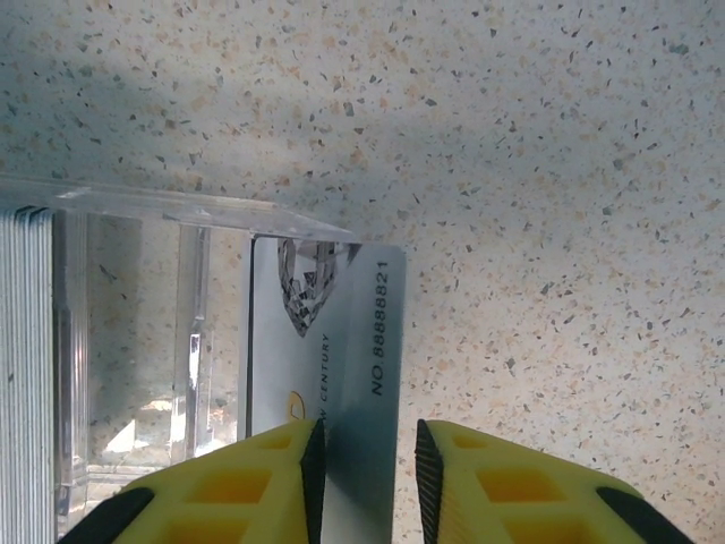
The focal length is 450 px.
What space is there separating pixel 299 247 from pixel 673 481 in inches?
7.78

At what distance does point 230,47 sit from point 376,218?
0.07 meters

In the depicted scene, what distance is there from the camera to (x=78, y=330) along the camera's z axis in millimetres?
153

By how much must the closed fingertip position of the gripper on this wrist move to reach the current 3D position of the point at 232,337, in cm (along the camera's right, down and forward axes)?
(-4.8, -1.3, 6.5)

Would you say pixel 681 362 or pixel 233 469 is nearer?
pixel 233 469

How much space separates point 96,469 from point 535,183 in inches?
7.61

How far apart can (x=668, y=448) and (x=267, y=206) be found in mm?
194

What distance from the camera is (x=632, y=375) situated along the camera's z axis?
180 millimetres

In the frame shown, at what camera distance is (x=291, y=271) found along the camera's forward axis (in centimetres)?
11.0

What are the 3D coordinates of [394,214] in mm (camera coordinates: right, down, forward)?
(11, -22, 158)

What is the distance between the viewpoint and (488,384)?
17.4 centimetres

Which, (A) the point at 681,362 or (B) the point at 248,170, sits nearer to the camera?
(B) the point at 248,170

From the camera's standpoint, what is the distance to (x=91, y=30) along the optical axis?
5.40 inches

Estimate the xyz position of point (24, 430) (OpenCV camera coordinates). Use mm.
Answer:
(-79, 36, 102)

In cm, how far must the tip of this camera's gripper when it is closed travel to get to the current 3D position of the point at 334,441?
0.9

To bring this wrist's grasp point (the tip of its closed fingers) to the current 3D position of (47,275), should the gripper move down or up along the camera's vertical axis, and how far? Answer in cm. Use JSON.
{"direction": "up", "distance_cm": 3.5}

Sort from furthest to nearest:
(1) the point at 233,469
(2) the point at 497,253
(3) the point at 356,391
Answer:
(2) the point at 497,253 > (3) the point at 356,391 > (1) the point at 233,469

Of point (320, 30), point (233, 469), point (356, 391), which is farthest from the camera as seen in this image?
point (320, 30)

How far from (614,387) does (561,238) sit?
0.220 feet

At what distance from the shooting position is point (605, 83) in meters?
0.16

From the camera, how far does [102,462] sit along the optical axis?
16.3cm

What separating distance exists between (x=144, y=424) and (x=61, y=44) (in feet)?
0.43

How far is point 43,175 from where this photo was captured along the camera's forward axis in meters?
0.14

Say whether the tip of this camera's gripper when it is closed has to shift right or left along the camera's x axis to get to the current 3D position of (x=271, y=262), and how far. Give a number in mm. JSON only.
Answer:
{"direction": "left", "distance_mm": 27}

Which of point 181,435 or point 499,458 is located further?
point 181,435

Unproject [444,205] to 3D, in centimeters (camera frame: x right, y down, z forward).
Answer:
(2.9, -2.5, 15.9)

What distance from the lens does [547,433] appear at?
180 millimetres
